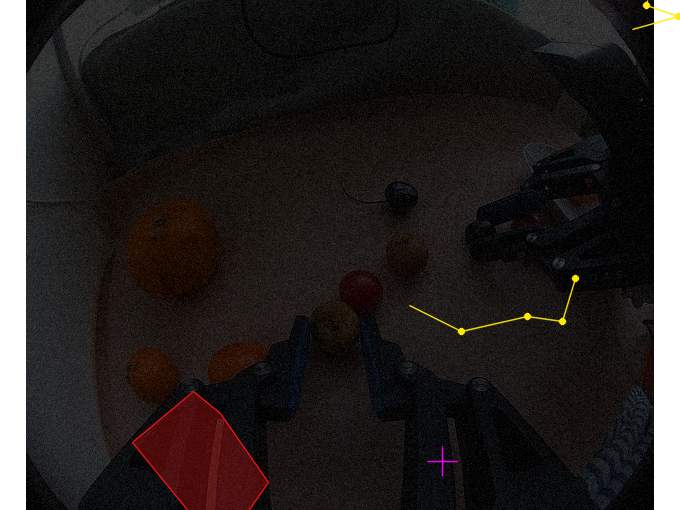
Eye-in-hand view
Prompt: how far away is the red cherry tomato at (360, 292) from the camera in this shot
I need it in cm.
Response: 12.9cm

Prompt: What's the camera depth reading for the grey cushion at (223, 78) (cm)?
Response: 17.3cm

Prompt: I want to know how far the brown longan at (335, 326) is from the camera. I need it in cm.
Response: 11.4cm

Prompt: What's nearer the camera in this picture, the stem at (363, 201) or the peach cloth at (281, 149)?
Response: the stem

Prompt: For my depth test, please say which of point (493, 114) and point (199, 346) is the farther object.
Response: point (493, 114)

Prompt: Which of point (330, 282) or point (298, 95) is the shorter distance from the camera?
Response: point (330, 282)

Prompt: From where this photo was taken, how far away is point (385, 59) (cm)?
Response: 18.7cm

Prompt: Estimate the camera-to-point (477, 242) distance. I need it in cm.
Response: 14.0cm

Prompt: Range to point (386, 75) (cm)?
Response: 20.4cm

